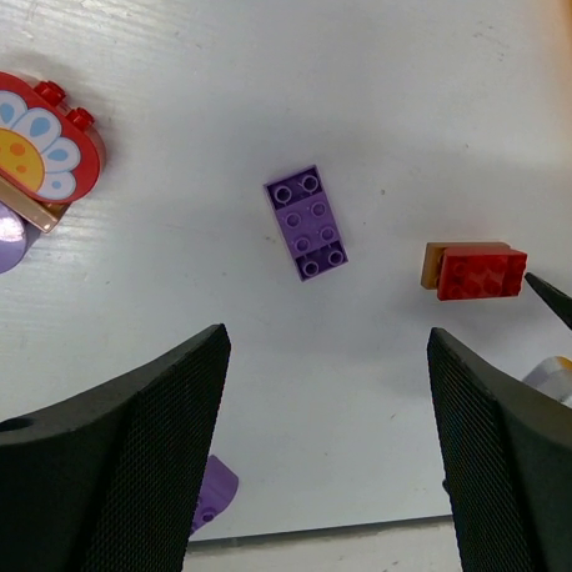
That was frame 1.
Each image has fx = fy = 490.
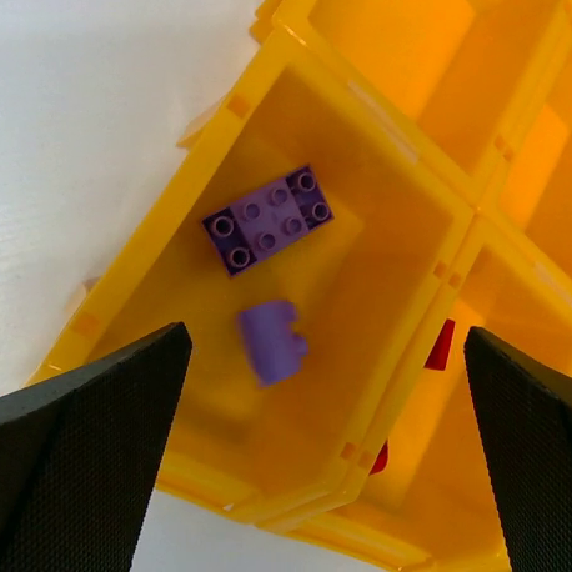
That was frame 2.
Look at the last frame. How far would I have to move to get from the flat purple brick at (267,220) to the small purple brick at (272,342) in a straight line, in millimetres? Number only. 59
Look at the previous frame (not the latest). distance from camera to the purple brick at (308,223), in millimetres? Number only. 282
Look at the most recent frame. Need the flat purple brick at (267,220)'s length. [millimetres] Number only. 61
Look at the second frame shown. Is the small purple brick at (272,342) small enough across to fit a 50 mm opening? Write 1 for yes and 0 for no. 1
